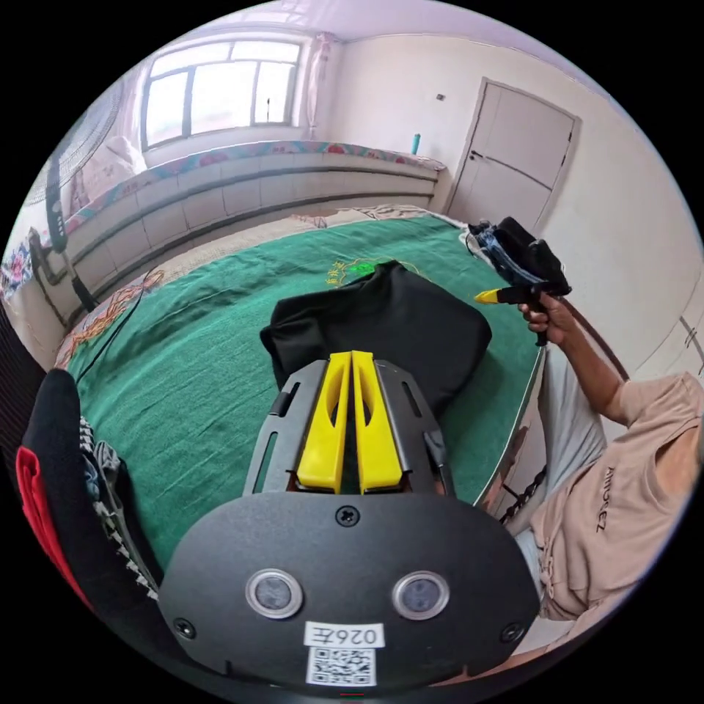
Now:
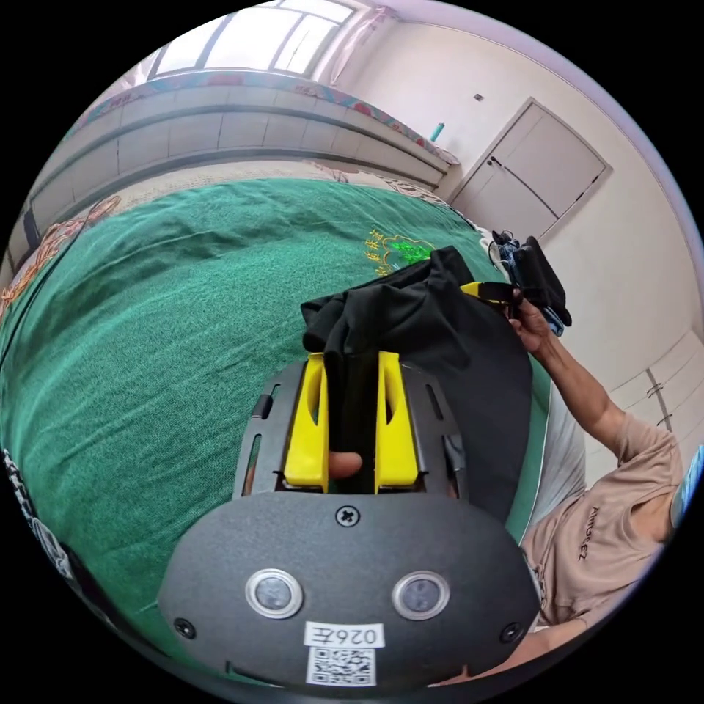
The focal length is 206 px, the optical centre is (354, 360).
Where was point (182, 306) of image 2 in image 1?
[217, 330]
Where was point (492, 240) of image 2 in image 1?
[468, 232]
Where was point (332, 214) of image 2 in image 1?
[304, 259]
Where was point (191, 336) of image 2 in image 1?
[222, 343]
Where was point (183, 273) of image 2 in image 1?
[217, 314]
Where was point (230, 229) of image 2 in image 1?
[240, 285]
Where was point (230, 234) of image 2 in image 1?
[240, 288]
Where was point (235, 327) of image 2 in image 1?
[243, 336]
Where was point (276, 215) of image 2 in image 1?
[267, 271]
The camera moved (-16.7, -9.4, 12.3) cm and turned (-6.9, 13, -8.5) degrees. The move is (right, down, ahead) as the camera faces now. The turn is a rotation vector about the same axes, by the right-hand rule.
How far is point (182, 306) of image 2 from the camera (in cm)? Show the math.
Match in image 1: (217, 330)
Lens distortion: too large to triangulate
Estimated depth ≈ 16.9 cm
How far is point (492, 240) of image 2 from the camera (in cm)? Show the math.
Match in image 1: (468, 232)
Lens distortion: too large to triangulate
Estimated depth ≈ 73.2 cm
